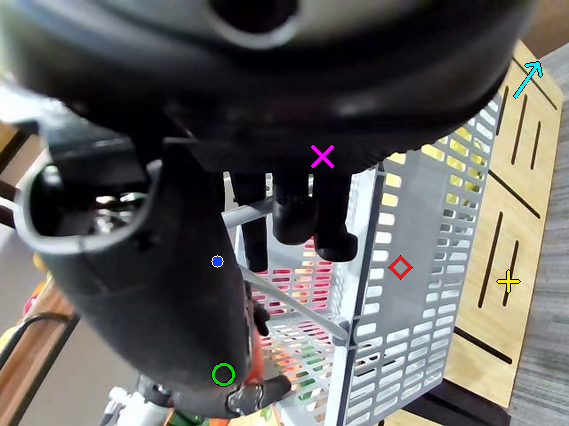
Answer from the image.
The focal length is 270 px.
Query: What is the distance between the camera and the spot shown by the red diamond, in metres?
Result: 0.206 metres or so.
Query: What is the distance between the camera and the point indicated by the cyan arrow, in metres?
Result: 0.869 metres, roughly.
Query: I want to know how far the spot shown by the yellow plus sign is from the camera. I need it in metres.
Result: About 0.711 metres from the camera.
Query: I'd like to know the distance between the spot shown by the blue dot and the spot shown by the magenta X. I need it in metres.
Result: That's roughly 0.039 metres.
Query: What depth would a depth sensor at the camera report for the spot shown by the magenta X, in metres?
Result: Close to 0.068 metres.
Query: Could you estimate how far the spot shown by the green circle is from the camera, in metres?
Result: Maybe 0.079 metres.
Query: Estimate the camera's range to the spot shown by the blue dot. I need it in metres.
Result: Looks like 0.072 metres.
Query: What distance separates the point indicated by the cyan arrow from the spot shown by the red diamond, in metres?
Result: Estimated: 1.139 metres.
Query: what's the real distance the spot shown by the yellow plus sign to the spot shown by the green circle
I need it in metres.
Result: My estimate is 0.882 metres.
